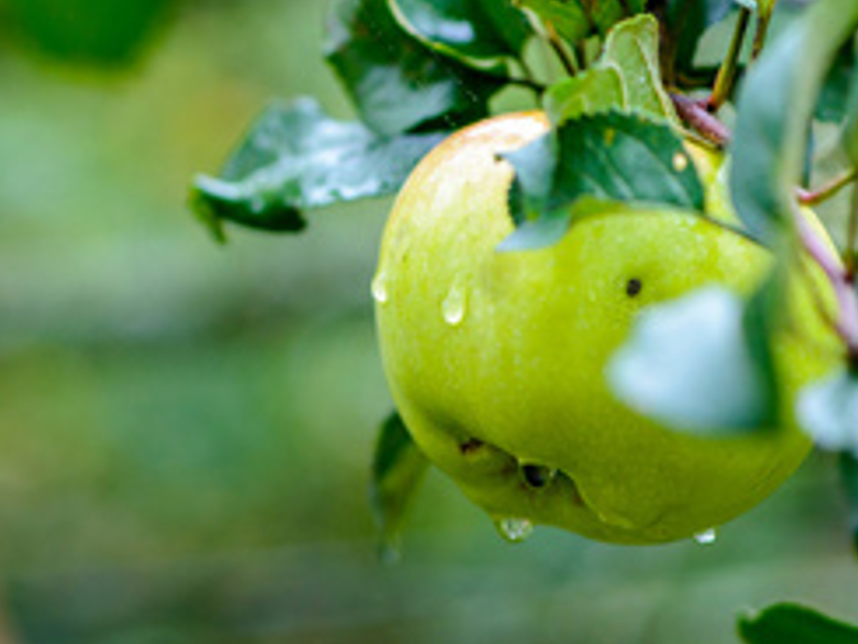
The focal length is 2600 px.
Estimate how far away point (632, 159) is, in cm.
37.7
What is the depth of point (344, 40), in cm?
46.0
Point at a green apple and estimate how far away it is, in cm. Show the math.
Pixel: (558, 344)
Endpoints: (393, 211), (758, 502)
Span in the image = √((758 − 393)² + (502 − 211)²) = 467 px
True span ≈ 7.4 cm
Distance from the camera = focal length × true span / span in the image = 2600 × 7.4 / 467 = 41.2 cm
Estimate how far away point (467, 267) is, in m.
0.409
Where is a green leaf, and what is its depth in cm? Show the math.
Pixel: (302, 169)
Endpoints: (194, 197), (439, 134)
Span in the image = √((439 − 194)² + (197 − 134)²) = 253 px
True span ≈ 4.5 cm
Distance from the camera = focal length × true span / span in the image = 2600 × 4.5 / 253 = 46.2 cm
